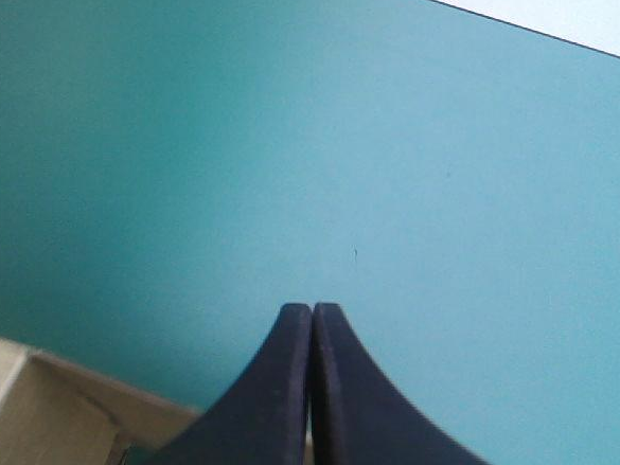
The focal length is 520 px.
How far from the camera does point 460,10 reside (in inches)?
16.49

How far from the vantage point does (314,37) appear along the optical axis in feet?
1.336

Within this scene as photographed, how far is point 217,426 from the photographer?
0.240 feet

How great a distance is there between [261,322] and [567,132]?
26.5 centimetres

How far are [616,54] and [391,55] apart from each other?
6.99 inches

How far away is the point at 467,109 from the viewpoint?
394 mm

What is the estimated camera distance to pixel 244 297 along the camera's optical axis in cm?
35.1

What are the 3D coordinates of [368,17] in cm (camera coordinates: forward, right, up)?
(41.4, 4.7, 17.3)

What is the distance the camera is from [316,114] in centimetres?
38.9

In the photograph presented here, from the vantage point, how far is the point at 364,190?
0.373 meters

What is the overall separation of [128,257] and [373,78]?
0.223 metres

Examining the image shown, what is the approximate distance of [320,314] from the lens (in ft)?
0.367

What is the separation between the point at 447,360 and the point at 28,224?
0.297m

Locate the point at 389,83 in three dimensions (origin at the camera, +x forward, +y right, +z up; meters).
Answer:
(0.398, 0.061, 0.115)

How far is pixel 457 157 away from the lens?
1.258 feet

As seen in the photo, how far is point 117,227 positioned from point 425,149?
0.227 meters

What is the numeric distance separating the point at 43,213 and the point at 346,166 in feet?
0.704

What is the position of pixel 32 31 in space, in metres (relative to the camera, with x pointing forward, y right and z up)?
(0.401, -0.216, 0.157)
